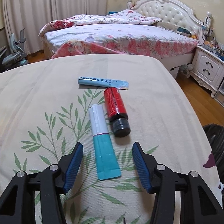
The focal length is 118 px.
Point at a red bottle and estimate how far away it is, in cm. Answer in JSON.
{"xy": [115, 107], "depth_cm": 14.2}
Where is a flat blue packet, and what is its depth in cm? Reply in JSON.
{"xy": [103, 82], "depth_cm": 19.8}
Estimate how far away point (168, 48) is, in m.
0.80
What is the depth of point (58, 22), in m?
0.83
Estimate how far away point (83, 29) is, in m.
0.70
